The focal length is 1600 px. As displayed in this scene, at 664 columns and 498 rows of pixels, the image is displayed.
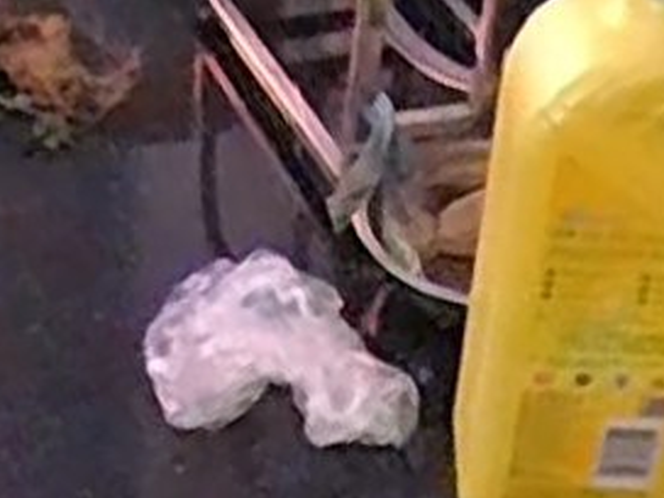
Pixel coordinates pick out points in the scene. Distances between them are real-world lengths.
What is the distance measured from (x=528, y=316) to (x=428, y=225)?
0.703ft

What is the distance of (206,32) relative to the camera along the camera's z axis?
37.56 inches

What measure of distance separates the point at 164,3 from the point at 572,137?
490 mm

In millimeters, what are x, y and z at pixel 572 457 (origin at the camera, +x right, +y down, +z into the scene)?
(88, 77, 582)

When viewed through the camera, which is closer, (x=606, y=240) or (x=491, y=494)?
(x=606, y=240)

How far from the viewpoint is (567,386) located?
0.561m

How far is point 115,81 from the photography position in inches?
33.49

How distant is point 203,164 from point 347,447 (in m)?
0.391

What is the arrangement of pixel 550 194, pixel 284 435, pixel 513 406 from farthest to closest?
1. pixel 284 435
2. pixel 513 406
3. pixel 550 194

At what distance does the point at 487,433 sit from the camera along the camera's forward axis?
0.593 metres

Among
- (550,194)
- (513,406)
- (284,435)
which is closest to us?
(550,194)

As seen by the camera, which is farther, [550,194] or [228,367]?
[228,367]

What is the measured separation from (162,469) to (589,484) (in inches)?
6.69

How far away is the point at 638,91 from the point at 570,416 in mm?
135

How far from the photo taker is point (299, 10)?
3.229 feet

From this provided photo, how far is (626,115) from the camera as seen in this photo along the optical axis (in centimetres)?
49.4

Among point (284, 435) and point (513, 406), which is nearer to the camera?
point (513, 406)

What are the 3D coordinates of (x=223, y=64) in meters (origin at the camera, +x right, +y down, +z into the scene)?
(-0.065, -0.111, 0.971)

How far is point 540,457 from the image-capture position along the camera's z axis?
23.03 inches

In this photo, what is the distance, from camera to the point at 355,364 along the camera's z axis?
0.641m

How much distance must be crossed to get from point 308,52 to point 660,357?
487mm

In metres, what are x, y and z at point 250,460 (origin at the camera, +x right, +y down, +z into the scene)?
(-0.033, 0.085, 0.648)

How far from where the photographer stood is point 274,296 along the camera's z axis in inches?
26.97
